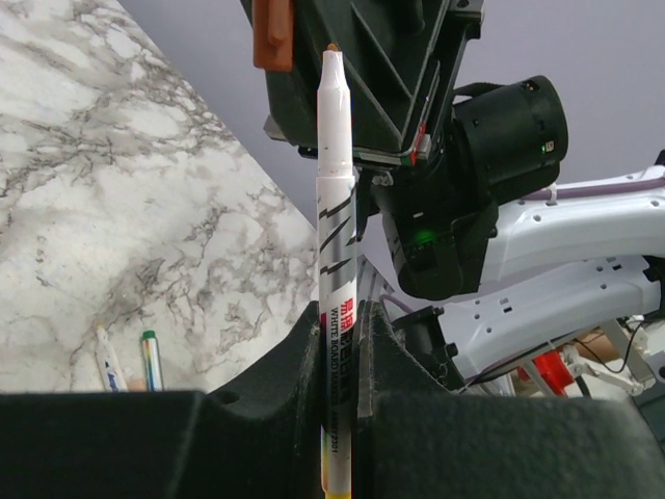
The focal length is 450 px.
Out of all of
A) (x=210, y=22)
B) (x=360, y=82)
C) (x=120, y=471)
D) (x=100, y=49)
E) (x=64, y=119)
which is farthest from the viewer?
(x=210, y=22)

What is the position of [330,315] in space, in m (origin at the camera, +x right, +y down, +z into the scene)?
(0.000, 0.016, 0.109)

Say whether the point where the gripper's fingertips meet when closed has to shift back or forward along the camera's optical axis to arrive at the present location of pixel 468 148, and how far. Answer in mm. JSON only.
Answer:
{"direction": "forward", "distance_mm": 120}

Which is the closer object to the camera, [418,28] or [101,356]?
[418,28]

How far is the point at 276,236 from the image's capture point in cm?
60.3

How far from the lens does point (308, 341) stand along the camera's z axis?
10.5 cm

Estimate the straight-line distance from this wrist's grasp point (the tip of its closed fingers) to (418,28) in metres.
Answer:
0.127

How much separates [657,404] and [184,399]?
9.378ft

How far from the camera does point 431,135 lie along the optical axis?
0.195 meters

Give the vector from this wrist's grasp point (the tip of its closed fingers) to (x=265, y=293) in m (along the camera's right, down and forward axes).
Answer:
(-0.078, 0.029, 0.365)

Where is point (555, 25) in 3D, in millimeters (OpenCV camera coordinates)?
(291, -293, 567)

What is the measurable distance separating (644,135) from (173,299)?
0.642 metres

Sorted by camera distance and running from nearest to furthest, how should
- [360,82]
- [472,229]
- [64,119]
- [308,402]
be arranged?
[308,402], [360,82], [472,229], [64,119]

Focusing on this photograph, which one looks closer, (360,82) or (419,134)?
(360,82)

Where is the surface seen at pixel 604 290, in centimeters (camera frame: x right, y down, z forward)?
(24.2, 3.6, 38.1)

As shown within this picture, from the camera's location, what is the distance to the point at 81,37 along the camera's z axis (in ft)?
1.685

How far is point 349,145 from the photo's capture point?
4.28 inches

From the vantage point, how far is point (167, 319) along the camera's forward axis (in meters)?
0.387

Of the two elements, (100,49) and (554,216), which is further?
(100,49)

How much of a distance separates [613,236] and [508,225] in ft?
0.287

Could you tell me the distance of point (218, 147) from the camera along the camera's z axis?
0.616 m

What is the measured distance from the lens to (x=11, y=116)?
1.253ft

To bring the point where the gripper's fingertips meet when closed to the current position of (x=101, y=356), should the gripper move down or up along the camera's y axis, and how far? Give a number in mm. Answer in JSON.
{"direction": "down", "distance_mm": 53}

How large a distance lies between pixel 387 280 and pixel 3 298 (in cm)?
58.4

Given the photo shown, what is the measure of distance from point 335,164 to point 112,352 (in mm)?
279

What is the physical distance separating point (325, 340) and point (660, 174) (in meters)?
0.348

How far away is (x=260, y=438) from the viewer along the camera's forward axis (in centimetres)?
4.6
